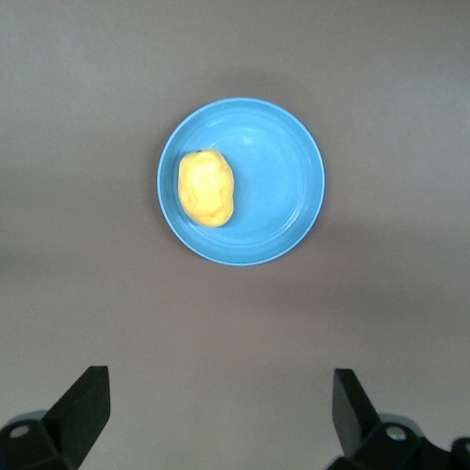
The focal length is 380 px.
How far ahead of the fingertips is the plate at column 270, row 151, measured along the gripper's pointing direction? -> approximately 0.320 m
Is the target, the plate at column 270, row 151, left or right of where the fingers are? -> right
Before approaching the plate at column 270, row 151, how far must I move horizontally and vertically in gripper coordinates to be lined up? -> 0.039 m to the right, 0.129 m up
